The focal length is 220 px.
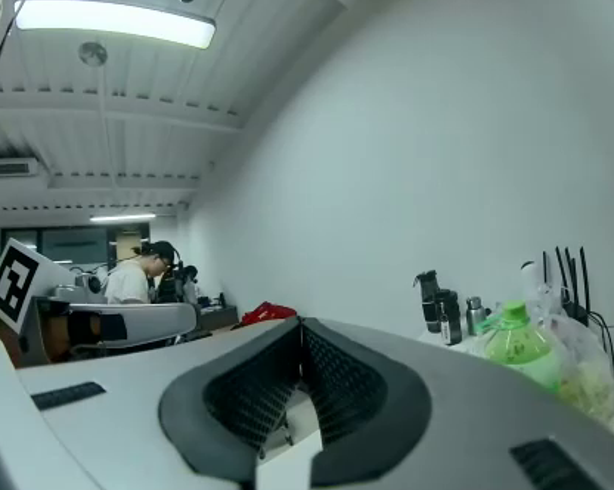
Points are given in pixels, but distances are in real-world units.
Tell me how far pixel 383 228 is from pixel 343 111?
75.3 centimetres

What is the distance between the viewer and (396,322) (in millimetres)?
1166

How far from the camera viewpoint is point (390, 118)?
1003 millimetres

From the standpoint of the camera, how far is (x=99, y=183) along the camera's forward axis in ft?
8.369

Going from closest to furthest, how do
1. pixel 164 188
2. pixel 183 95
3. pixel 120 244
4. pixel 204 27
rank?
1. pixel 204 27
2. pixel 183 95
3. pixel 164 188
4. pixel 120 244

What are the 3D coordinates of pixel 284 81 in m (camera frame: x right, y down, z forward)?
(-0.190, -1.368, 1.569)

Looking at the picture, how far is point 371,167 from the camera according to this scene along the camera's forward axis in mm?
1142

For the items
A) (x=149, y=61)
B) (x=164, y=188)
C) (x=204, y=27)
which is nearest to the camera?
(x=204, y=27)

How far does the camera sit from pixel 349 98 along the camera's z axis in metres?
1.156

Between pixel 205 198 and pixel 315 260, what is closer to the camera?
pixel 315 260

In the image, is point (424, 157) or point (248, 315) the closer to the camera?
point (424, 157)

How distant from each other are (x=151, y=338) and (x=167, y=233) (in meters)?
4.965

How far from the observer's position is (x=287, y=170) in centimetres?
169.4

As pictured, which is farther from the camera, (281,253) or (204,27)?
(281,253)

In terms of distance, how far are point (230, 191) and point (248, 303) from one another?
1332mm

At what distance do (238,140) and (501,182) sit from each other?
242.8cm

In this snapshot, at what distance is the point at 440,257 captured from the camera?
0.949 metres

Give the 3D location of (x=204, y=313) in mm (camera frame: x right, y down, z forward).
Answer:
(-1210, 844, 2513)

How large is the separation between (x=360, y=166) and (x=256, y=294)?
1703 millimetres

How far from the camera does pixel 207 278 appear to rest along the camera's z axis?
3.540m

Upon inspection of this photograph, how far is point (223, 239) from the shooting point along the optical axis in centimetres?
282.0

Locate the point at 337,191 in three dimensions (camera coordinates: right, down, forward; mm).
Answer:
(190, -331, 1346)

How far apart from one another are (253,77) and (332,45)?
888mm
